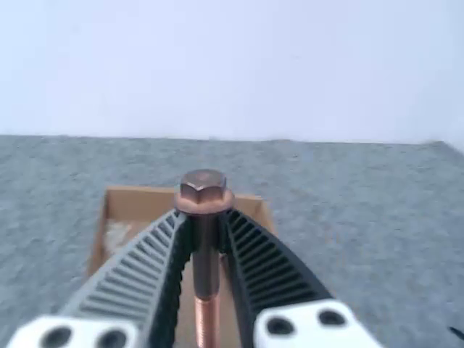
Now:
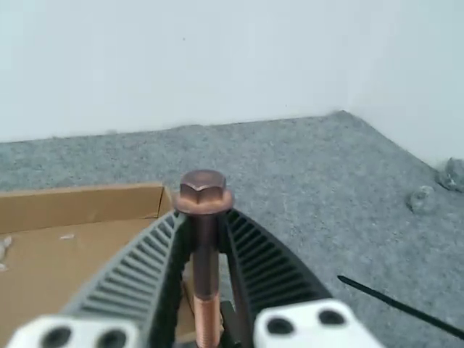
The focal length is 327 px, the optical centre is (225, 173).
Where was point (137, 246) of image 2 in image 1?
on the gripper
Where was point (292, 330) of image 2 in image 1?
on the gripper
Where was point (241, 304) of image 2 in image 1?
on the gripper
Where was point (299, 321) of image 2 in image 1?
on the gripper
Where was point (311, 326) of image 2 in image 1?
on the gripper
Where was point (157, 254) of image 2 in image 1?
on the gripper
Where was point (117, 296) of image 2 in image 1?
on the gripper
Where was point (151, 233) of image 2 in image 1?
on the gripper
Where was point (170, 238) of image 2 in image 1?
on the gripper
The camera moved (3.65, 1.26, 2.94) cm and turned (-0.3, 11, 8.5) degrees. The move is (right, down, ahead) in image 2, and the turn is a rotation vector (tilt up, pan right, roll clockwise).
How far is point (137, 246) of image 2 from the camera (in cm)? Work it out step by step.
In image 1: it moves with the camera, so can't triangulate
Estimated depth ≈ 10.1 cm
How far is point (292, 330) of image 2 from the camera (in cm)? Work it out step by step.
In image 1: it moves with the camera, so can't triangulate
Estimated depth ≈ 7.1 cm
